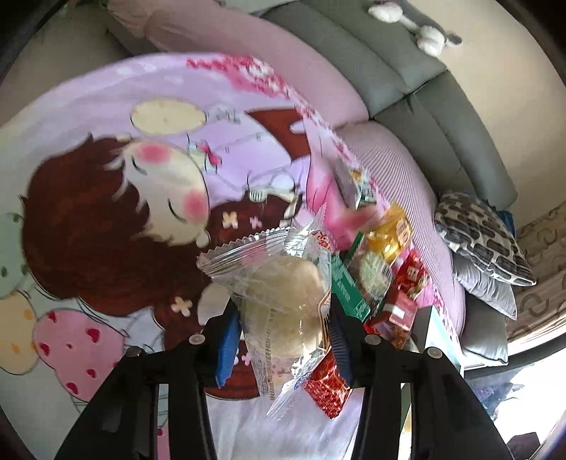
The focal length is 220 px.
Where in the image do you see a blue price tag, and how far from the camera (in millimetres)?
no blue price tag visible
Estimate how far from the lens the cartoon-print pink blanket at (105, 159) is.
~110 mm
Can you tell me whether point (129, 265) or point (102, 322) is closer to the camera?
point (102, 322)
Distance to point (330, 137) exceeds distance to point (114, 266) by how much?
~214 mm
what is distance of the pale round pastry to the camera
~98 mm
